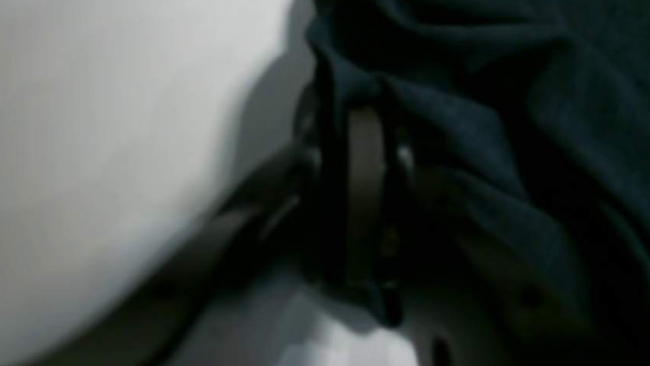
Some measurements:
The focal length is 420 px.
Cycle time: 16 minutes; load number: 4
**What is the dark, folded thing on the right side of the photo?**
It looks like a piece of dark cloth, possibly a garment.

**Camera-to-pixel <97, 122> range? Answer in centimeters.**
The camera is 10.9cm from pixel <97, 122>.

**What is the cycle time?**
16 minutes

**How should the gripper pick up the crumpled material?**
Pinch a raised fold gently and lift slowly so that it doesn't snag or slip.

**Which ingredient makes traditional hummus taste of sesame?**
Tahini

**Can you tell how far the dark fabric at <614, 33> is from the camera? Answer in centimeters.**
It's 13.8cm away.

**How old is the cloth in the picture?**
Can't tell from the photo.

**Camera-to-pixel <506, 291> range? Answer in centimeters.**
I'd estimate 6.0cm.

